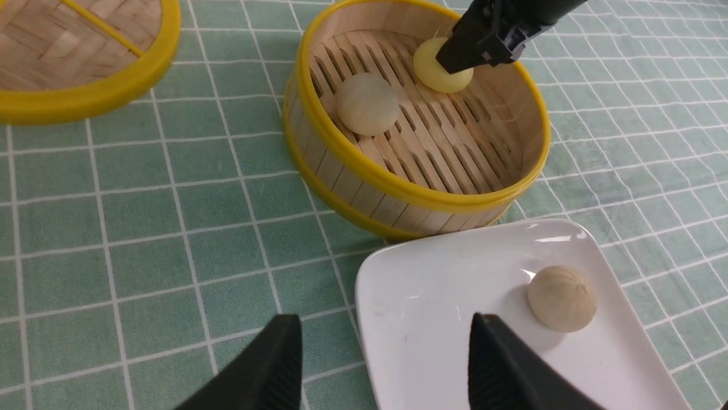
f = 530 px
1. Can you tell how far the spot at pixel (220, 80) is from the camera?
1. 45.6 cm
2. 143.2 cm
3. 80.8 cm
1. 45.6 cm
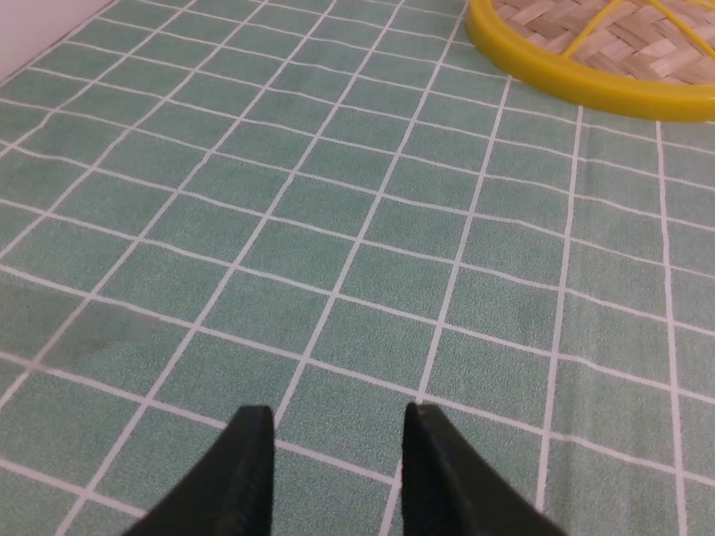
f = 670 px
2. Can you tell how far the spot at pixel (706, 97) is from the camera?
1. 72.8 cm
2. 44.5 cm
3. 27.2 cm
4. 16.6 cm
2. 44.5 cm
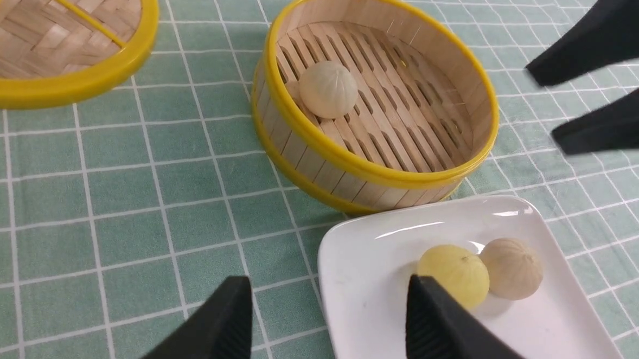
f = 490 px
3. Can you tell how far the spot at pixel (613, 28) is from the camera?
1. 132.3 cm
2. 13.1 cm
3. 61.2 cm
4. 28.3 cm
4. 28.3 cm
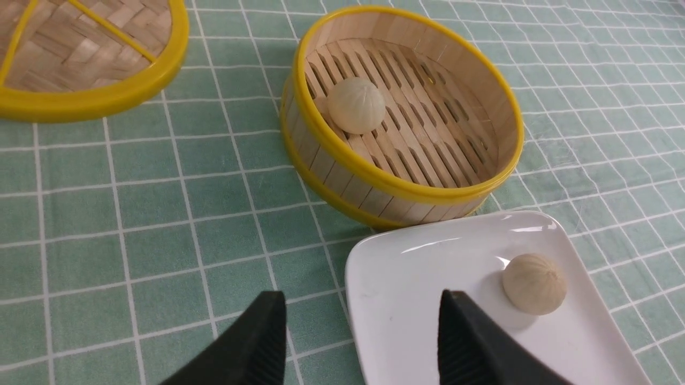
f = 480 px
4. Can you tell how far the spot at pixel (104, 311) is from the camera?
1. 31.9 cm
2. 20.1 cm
1. 31.9 cm
